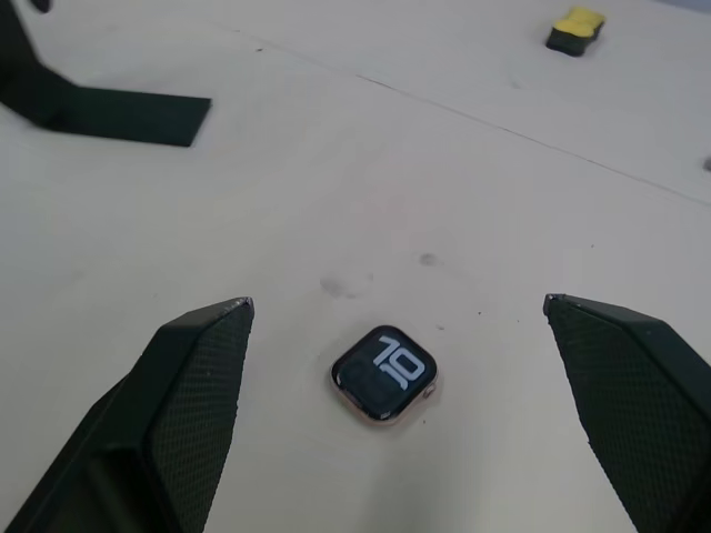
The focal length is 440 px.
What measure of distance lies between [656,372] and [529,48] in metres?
0.419

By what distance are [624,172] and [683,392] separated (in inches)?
10.95

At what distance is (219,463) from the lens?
0.078 metres

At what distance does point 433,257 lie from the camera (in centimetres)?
22.9

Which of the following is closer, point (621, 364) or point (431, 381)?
point (621, 364)

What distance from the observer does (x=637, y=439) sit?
0.070m

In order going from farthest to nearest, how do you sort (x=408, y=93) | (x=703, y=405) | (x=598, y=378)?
(x=408, y=93) → (x=598, y=378) → (x=703, y=405)

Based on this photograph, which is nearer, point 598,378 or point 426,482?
point 598,378

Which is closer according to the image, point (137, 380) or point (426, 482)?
point (137, 380)

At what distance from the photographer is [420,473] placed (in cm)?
15.9

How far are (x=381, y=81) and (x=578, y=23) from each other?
20.9 centimetres

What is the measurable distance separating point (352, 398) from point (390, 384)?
15mm

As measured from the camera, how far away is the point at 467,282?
21.8cm

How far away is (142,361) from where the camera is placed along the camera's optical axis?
0.219ft

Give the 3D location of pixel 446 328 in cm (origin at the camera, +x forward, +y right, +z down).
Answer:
(20.1, 4.3, 2.9)

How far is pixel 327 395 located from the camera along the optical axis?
178mm

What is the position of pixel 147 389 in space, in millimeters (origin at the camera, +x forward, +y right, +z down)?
(62, -30, 18)

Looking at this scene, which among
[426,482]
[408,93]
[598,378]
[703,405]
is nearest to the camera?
[703,405]

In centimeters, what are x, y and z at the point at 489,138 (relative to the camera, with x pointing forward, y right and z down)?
(30.4, 9.5, -8.8)

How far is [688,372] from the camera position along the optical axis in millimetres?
64

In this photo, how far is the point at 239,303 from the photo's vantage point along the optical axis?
0.319 feet

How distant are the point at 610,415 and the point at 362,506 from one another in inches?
3.95

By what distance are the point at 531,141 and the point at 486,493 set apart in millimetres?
242
